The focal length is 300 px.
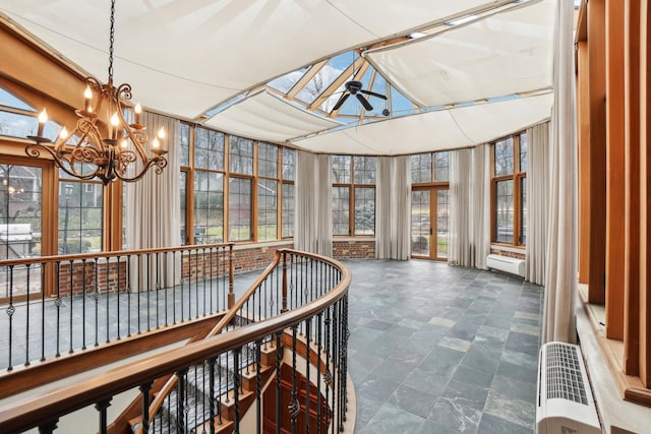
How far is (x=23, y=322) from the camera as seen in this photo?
376 cm

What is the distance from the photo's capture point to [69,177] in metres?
4.77

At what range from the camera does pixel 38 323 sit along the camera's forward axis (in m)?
3.71

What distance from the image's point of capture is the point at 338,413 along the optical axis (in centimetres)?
189

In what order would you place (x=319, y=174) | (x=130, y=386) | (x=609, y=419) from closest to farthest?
(x=130, y=386)
(x=609, y=419)
(x=319, y=174)

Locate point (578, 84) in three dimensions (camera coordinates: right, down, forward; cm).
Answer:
(220, -115, 257)

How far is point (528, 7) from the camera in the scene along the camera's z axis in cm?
241

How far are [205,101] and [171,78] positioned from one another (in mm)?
721

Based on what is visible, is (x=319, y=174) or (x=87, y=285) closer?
(x=87, y=285)

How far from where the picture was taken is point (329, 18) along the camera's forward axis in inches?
103

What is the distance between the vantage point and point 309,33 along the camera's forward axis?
283cm

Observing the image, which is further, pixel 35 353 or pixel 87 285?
pixel 87 285

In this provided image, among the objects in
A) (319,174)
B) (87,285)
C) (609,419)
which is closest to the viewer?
(609,419)

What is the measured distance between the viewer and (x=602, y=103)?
208 cm

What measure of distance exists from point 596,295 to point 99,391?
113 inches

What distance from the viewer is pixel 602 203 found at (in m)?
2.10

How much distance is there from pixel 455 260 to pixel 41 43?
8.14 metres

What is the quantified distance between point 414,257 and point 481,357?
18.6 ft

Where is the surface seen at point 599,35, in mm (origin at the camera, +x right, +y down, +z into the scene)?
(1922, -1276, 2074)

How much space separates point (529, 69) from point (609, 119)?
8.08 feet

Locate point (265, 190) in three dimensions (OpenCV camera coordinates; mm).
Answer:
(-1465, -651, 7285)

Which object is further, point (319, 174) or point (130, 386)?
point (319, 174)

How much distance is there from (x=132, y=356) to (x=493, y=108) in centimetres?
594
